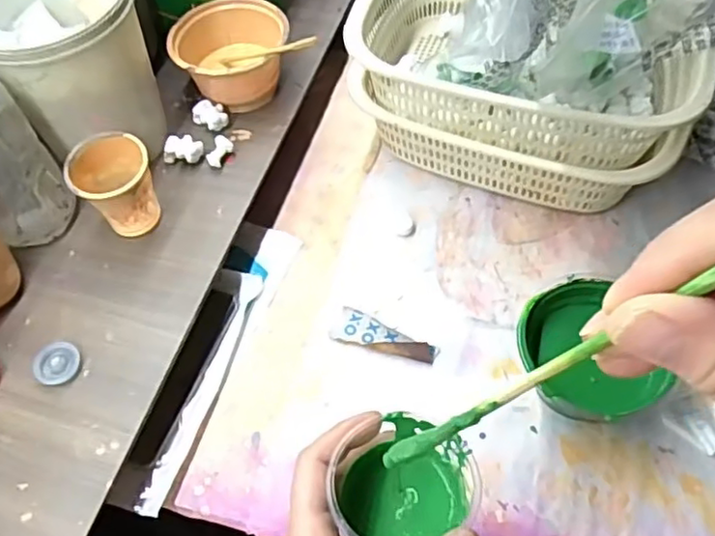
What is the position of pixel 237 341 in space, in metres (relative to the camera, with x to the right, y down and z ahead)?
(-0.105, 0.064, 0.564)

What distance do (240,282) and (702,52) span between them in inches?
17.40

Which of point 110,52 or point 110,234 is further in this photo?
point 110,234

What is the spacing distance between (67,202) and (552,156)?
427 mm

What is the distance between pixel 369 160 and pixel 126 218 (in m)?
0.261

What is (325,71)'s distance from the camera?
732 mm

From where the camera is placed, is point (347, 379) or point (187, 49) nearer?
point (347, 379)

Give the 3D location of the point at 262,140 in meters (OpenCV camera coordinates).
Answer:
(-0.092, -0.124, 0.632)

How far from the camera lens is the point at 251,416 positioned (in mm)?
531

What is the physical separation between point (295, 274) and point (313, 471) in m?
0.331

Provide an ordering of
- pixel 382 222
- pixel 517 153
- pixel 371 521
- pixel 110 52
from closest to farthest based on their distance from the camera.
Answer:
pixel 371 521, pixel 110 52, pixel 517 153, pixel 382 222

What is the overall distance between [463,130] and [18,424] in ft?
1.418

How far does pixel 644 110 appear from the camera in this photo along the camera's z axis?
607 millimetres

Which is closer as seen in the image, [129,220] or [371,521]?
[371,521]

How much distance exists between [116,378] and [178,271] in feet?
0.342

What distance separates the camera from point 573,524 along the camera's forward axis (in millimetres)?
474

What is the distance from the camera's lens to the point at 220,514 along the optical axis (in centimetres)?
49.5

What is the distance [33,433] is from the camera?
1.559 ft

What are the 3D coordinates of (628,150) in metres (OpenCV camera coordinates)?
(0.235, -0.102, 0.572)

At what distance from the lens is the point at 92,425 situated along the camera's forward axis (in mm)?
475

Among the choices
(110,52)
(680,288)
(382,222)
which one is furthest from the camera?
(382,222)

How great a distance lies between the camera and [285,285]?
1.964 ft

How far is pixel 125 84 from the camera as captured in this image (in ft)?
1.794
